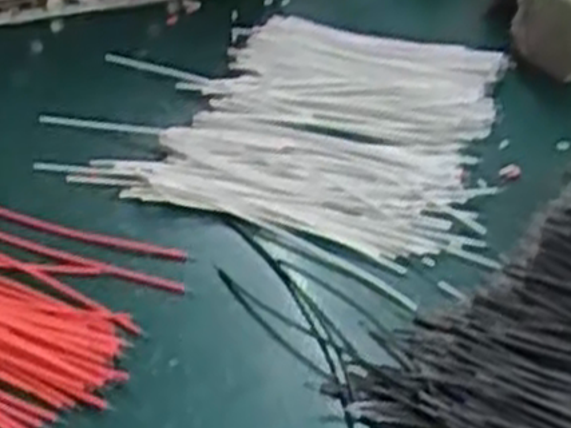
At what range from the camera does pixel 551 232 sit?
26.9 centimetres

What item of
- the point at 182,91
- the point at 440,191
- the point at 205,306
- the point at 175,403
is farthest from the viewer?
the point at 182,91

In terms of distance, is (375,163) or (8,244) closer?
(8,244)

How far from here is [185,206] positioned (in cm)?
30.1

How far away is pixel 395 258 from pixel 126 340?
7.7cm

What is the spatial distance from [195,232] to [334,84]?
0.088 m

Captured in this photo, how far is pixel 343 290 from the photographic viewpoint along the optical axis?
273mm

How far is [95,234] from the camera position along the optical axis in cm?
29.0

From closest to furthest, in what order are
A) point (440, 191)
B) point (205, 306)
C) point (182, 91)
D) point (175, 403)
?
point (175, 403), point (205, 306), point (440, 191), point (182, 91)

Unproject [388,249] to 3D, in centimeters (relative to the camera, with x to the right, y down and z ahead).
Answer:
(2.8, 0.9, 29.0)

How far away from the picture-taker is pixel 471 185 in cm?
31.2

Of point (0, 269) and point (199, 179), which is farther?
point (199, 179)

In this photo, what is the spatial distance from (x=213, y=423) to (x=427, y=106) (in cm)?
14.6

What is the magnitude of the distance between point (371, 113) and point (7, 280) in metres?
0.132

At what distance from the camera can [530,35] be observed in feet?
1.192

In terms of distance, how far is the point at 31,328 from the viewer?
0.841 ft

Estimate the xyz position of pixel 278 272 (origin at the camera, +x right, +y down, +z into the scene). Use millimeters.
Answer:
(-2, 15, 284)

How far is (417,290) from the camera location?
0.277 meters

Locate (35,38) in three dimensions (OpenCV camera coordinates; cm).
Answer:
(-9.6, -6.8, 40.3)

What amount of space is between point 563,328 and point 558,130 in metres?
0.107

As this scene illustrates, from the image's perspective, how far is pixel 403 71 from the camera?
36.2 centimetres

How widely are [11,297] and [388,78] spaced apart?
15.4cm

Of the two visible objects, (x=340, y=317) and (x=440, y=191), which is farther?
(x=440, y=191)
